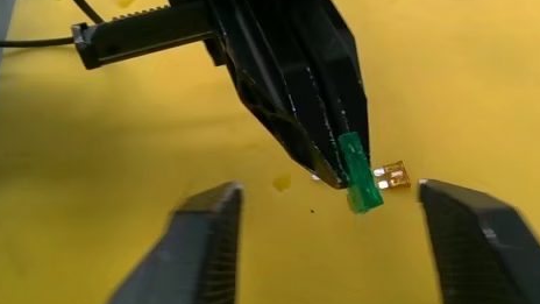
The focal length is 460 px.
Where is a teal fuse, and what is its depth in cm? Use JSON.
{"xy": [364, 197], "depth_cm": 12.1}
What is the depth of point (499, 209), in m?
0.076
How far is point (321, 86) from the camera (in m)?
0.122
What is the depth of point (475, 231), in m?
0.074
